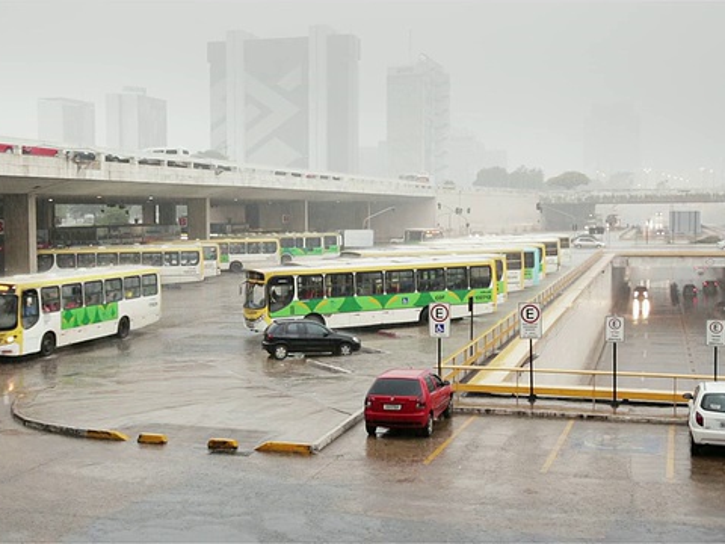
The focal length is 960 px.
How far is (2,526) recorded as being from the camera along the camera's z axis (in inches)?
555

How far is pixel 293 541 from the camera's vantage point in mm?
13368

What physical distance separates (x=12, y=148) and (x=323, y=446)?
129 feet

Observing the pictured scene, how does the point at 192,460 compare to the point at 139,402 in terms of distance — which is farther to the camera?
the point at 139,402

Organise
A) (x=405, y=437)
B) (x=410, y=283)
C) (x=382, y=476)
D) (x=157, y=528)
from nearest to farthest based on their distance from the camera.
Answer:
(x=157, y=528)
(x=382, y=476)
(x=405, y=437)
(x=410, y=283)

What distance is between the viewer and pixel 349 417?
71.4 feet

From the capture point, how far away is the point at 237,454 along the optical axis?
18902mm

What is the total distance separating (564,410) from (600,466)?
513 centimetres

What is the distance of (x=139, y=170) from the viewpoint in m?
62.0

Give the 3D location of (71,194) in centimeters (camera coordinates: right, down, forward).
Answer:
(-1974, -528, 6443)

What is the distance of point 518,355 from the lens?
31.1m

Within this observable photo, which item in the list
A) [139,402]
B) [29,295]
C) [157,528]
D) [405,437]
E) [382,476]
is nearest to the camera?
[157,528]

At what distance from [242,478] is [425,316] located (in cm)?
2340

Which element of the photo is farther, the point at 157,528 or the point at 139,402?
the point at 139,402

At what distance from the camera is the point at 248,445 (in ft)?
64.2

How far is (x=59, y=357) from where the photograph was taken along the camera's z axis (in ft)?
106

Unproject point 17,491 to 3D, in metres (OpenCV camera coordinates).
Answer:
(-5.86, 3.74, 16.08)

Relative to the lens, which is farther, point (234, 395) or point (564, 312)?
point (564, 312)

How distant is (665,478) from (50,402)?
1513 cm

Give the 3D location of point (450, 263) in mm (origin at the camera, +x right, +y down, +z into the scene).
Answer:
(3694, -347, 40509)

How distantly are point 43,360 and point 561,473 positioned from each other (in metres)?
20.1

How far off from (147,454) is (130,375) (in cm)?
993

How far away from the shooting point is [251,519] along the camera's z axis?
14.5m
